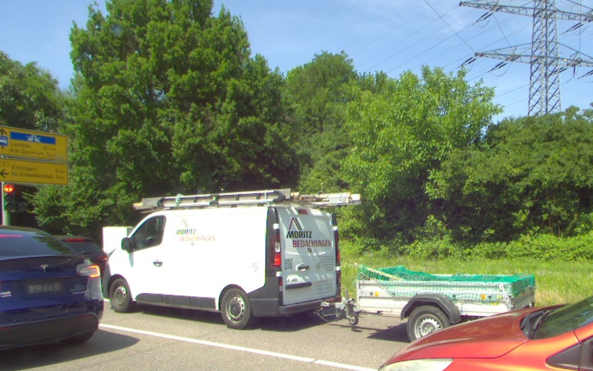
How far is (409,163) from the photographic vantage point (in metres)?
18.2

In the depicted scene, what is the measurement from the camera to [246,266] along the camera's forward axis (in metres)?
7.63

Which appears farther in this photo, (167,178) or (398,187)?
(167,178)

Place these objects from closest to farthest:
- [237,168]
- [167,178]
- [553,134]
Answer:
[553,134], [237,168], [167,178]

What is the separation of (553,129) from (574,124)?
47.5 inches

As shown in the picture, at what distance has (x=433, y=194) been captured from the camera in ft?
60.6

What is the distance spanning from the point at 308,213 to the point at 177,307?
2905 mm

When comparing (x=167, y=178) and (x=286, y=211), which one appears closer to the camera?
(x=286, y=211)

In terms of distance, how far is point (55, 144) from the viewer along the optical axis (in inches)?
963

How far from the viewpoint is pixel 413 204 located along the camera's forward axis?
68.2ft

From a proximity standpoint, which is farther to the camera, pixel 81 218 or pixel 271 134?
pixel 81 218

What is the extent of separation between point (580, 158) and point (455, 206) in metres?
4.72

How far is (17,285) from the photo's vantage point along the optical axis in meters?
5.50

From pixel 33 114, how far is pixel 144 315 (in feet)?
112

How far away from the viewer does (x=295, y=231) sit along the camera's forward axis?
775cm

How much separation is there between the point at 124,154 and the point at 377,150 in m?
12.8

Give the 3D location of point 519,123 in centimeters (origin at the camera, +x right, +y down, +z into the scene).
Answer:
(878, -238, 1833)

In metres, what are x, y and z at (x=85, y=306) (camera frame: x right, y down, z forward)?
(-2.60, 1.46, 6.26)

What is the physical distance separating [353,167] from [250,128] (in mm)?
7083

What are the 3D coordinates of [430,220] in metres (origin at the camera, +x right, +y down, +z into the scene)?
(5.47, 1.36, 19.04)

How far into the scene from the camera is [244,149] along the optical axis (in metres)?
24.4

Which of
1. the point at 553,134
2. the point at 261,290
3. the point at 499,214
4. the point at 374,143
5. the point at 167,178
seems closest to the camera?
the point at 261,290

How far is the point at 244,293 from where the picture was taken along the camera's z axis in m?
7.60
